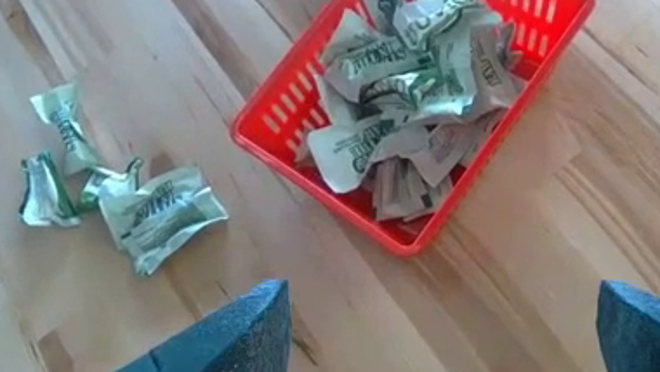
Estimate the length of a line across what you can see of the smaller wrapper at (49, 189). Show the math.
True size ≈ 4.4 cm
Edge pixels: (49, 153), (49, 225)
Size in the image = 225 - 153 = 72 px
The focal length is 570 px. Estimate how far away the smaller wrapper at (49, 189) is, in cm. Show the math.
Depth = focal length × true size / size in the image = 570 × 4.4 / 72 = 34.8 cm
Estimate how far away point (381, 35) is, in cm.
30.0
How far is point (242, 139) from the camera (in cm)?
26.9
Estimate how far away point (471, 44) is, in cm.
27.6
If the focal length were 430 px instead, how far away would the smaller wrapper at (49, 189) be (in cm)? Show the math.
Depth = focal length × true size / size in the image = 430 × 4.4 / 72 = 26.3 cm
